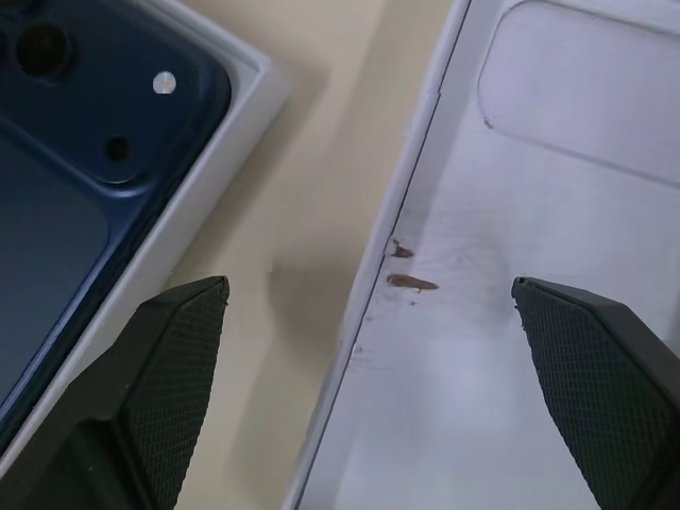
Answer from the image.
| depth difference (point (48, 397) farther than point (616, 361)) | 0.034m |
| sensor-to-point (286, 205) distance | 0.117m |
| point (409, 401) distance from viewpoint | 0.107m |
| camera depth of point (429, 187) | 0.110m |
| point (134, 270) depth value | 0.101m |
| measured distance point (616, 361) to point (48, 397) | 0.119m |
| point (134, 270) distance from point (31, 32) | 0.069m |
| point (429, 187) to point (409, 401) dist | 0.055m |
